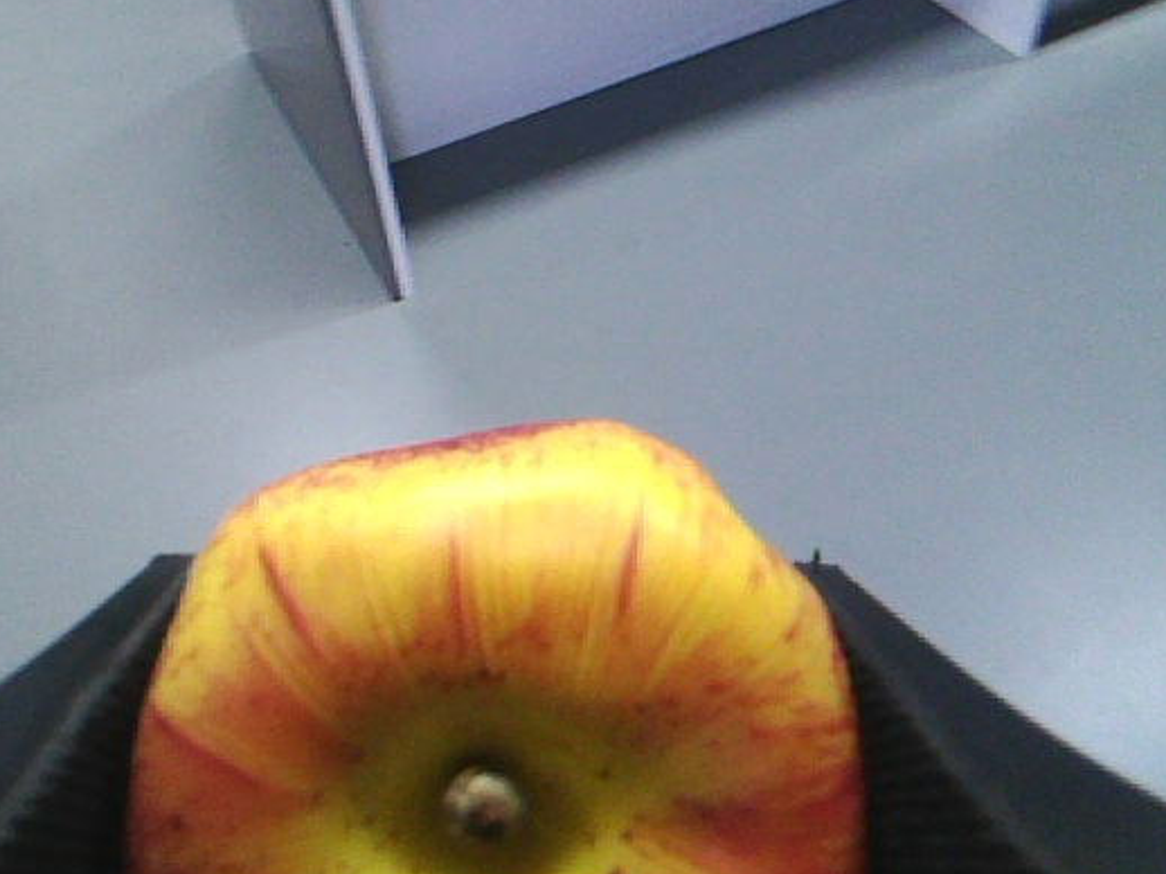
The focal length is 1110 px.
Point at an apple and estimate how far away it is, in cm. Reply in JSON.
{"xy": [487, 683], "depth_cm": 9.1}
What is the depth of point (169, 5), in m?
2.304
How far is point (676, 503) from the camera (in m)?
0.095
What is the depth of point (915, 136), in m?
1.819
